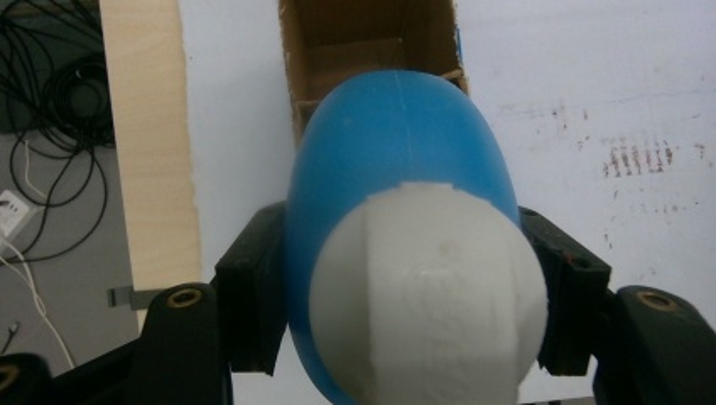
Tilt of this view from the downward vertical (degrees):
1
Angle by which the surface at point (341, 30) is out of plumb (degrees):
0
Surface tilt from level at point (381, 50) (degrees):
2
